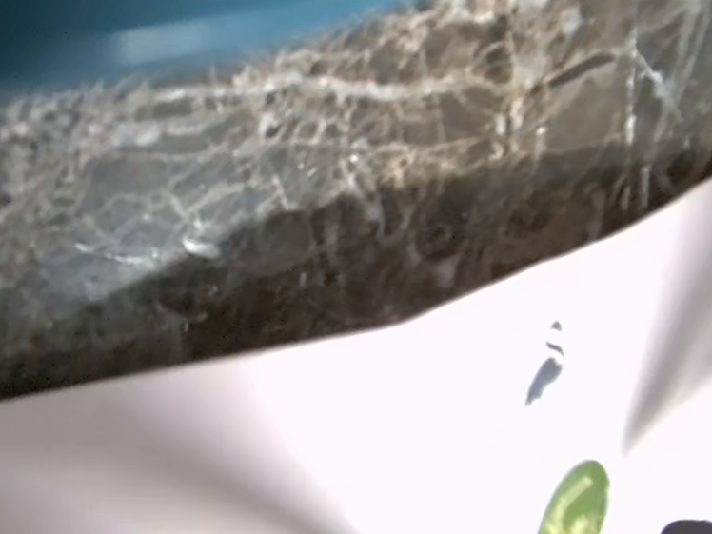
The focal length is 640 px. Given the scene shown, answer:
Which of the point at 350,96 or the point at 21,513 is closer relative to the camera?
the point at 21,513

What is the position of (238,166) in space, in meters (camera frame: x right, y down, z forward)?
(-0.018, -0.014, 0.093)

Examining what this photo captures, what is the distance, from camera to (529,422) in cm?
14.6

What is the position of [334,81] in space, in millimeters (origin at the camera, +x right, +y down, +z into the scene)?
(-4, -26, 101)

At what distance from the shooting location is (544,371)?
0.14 metres

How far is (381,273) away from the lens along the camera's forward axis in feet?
0.38

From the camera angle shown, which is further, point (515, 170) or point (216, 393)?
point (515, 170)

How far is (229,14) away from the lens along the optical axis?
8.8 cm

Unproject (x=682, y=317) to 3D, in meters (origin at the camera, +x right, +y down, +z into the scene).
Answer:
(0.071, 0.012, 0.171)

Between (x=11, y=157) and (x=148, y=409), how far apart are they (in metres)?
0.04

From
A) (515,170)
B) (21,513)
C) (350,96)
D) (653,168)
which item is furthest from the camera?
(653,168)

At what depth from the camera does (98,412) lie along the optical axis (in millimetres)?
86

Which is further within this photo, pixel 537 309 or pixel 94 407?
pixel 537 309

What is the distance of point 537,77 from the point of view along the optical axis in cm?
12.7

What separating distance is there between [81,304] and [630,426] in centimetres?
13.5

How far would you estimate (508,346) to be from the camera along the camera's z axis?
137 mm

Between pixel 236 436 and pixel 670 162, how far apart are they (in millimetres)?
108

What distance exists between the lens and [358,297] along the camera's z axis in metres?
0.11

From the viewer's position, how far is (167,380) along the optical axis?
91 mm

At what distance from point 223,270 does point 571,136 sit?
74mm

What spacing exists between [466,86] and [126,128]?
6.0 cm

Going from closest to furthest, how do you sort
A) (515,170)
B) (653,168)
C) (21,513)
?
(21,513)
(515,170)
(653,168)
